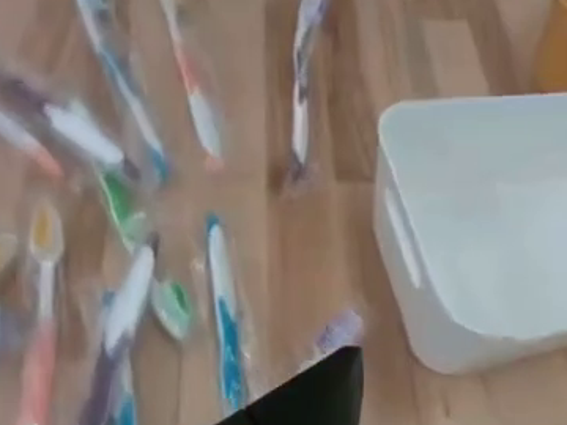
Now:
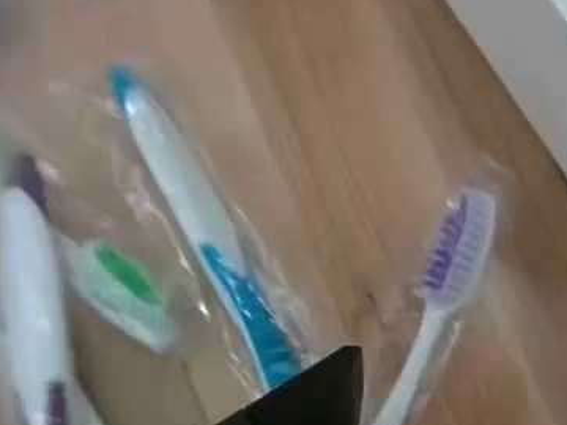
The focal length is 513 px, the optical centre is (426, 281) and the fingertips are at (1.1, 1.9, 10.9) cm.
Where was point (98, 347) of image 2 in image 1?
[144, 336]
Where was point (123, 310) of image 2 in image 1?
[171, 314]
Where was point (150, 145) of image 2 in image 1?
[213, 248]
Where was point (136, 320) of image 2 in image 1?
[174, 320]
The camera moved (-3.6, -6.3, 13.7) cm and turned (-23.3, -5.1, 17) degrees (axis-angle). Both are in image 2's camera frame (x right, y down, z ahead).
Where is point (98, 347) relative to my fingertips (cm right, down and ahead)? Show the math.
Same point in image 1: (144, 336)
Lens distortion: small
Without the rotation = (144, 336) rotated by (23.3, 5.1, -17) degrees = (195, 201)
Disparity in y = 201 − 347 = -146 px
Pixels from centre = 201 − 281 = -80 px
Depth = (focal length × move down − pixels from centre × move ahead) ÷ disparity = (513 × (-6.3) − (-80) × 13.7) ÷ (-146) = (-3231.9 − (-1096)) ÷ (-146) = -2135.9 ÷ (-146) = 14.6 cm
Right of the camera = (x − centre x) × depth ÷ focal length = (98 − 426) × 14.6 ÷ 513 = -9.3 cm
Down from the camera = (y − centre y) × depth ÷ focal length = (347 − 281) × 14.6 ÷ 513 = 1.9 cm
Offset = (right, down, depth) − fingertips = (-9.3, 1.9, 14.6) − (1.1, 1.9, 10.9) = (-10.4, 0.0, 3.7) cm
Between the fingers? no
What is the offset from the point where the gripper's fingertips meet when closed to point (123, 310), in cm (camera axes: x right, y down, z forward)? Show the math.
Same point in image 1: (171, 314)
Lens distortion: small
Without the rotation = (171, 314) rotated by (23.3, 5.1, -17) degrees = (209, 173)
Disparity in y = 173 − 310 = -137 px
Pixels from centre = 173 − 281 = -108 px
Depth = (focal length × move down − pixels from centre × move ahead) ÷ disparity = (513 × (-6.3) − (-108) × 13.7) ÷ (-137) = (-3231.9 − (-1479.6)) ÷ (-137) = -1752.3 ÷ (-137) = 12.8 cm
Right of the camera = (x − centre x) × depth ÷ focal length = (123 − 426) × 12.8 ÷ 513 = -7.6 cm
Down from the camera = (y − centre y) × depth ÷ focal length = (310 − 281) × 12.8 ÷ 513 = 0.7 cm
Offset = (right, down, depth) − fingertips = (-7.6, 0.7, 12.8) − (1.1, 1.9, 10.9) = (-8.7, -1.2, 1.9) cm
Between the fingers? no
